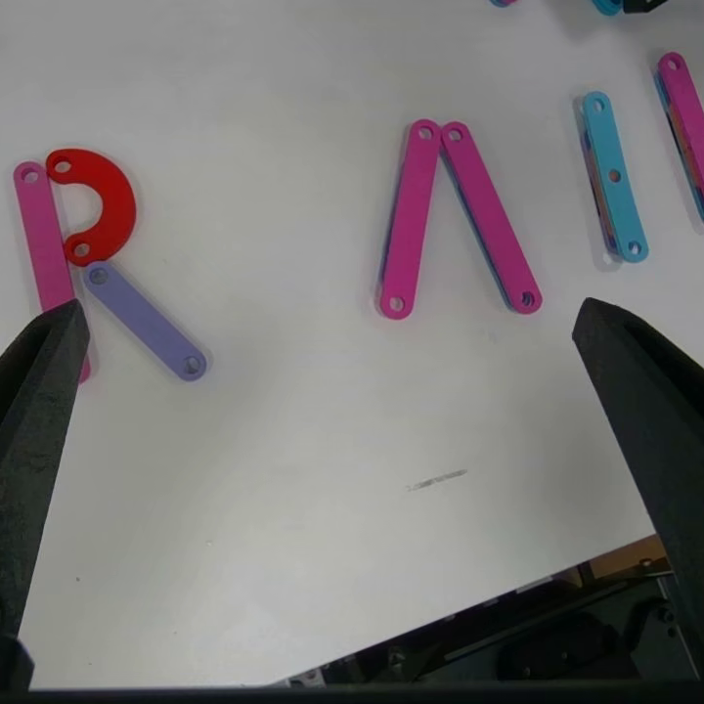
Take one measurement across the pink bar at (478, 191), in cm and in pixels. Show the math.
True span ≈ 13.2 cm
Edges: (449, 123), (530, 313)
Span in the image = sqrt((530 - 449)^2 + (313 - 123)^2) = 207 px
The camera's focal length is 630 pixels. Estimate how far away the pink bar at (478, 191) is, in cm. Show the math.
Depth = focal length * true span / span in the image = 630 * 13.2 / 207 = 40.2 cm
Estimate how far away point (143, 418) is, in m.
0.35
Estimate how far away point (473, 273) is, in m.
0.40
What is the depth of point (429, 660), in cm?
44.8
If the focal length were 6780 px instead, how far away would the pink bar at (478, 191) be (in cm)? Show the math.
Depth = focal length * true span / span in the image = 6780 * 13.2 / 207 = 432.3 cm
